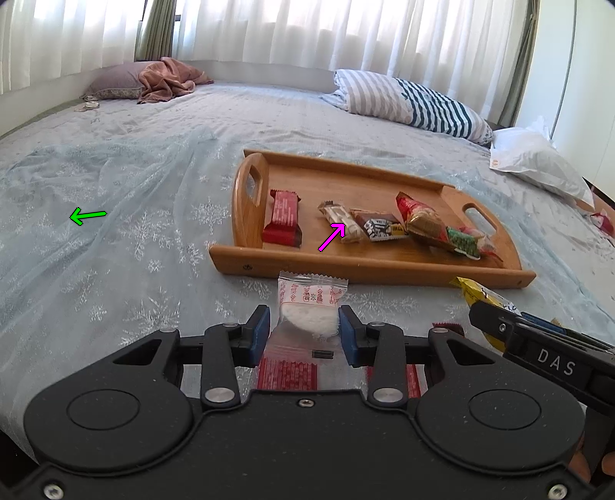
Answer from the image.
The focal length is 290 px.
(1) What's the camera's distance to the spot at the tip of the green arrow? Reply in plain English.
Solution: Approximately 24cm.
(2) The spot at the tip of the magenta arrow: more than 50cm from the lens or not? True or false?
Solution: false
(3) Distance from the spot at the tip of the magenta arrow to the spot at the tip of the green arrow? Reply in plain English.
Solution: Estimated: 30cm.
